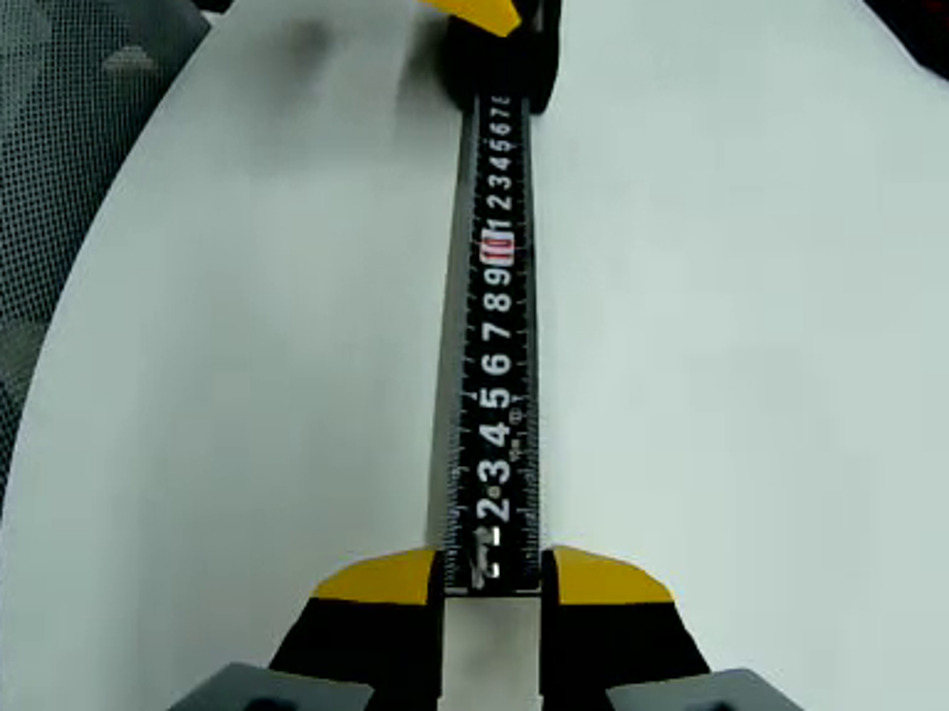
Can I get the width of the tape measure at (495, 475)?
Probably around 20 mm.
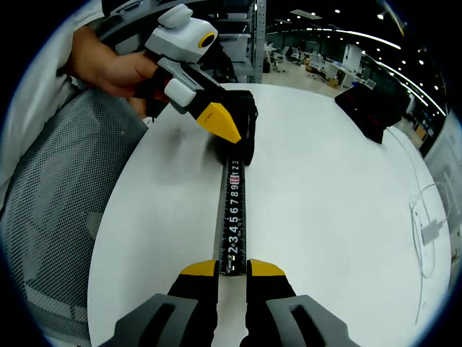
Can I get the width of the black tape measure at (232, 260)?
Probably around 19 mm.
